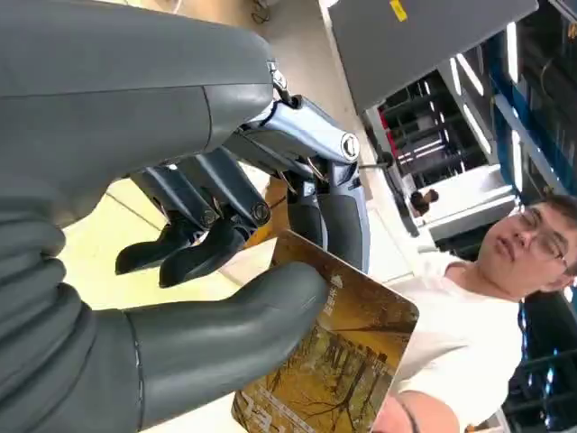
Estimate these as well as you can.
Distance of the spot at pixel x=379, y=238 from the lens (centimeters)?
Along the camera's viewing axis, the spot at pixel x=379, y=238 is 52.8 centimeters out.
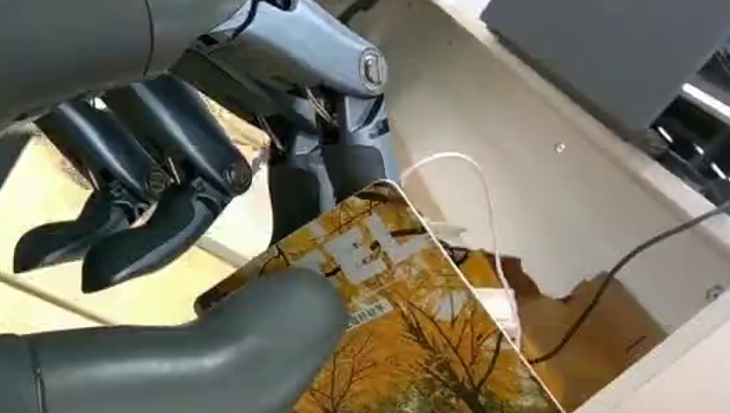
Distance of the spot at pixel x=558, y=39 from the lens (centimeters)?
Along the camera's viewing axis, the spot at pixel x=558, y=39 is 66.2 centimeters out.
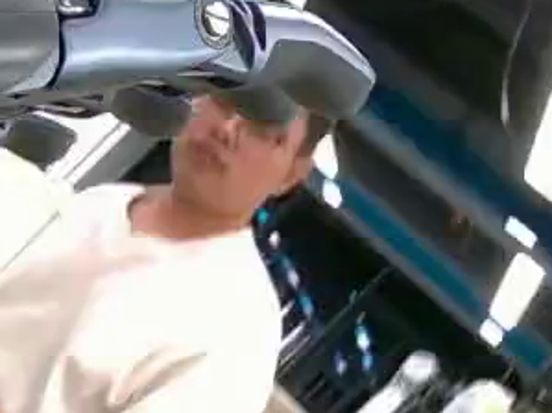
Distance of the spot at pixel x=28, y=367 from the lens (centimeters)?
Along the camera's viewing axis, the spot at pixel x=28, y=367 is 92.1 centimeters out.
